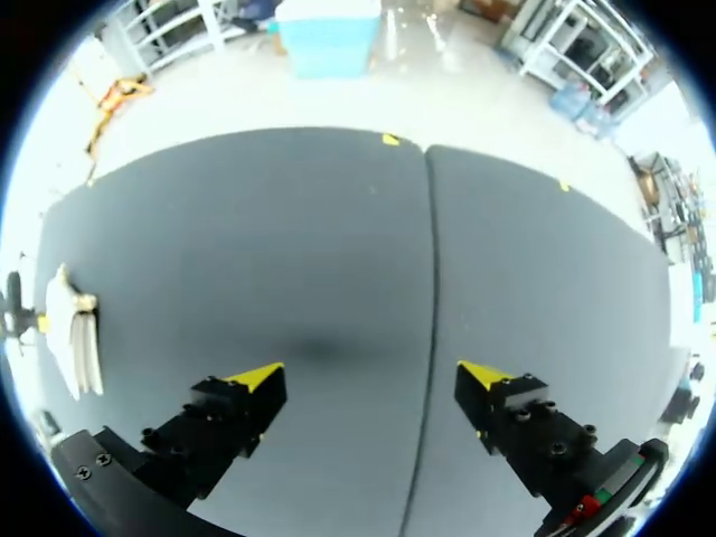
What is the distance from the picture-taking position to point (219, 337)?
0.598 ft

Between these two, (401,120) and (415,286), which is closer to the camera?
(415,286)

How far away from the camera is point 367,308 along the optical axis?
197 mm

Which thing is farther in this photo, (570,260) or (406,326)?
(570,260)

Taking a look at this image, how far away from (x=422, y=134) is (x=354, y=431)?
1.039 feet

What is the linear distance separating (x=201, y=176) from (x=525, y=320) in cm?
38.6

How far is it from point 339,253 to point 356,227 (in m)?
0.028

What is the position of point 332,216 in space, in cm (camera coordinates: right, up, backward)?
(-3.1, 5.5, -20.6)

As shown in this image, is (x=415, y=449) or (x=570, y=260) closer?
(x=415, y=449)

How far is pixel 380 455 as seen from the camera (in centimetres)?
17.7

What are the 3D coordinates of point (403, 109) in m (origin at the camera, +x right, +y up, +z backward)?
(0.045, 0.210, -0.239)

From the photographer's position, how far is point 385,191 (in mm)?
214

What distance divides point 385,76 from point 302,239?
0.270 meters

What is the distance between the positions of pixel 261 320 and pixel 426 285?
0.483 ft

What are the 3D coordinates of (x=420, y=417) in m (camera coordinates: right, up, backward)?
(0.048, -0.127, -0.186)

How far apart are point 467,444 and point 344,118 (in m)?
0.381

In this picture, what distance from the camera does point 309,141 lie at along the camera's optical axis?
217 mm

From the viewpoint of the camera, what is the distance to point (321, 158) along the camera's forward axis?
215mm

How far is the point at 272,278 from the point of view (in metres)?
0.194

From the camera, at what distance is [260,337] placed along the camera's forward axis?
186 mm

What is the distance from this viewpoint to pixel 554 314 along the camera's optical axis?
0.692 ft
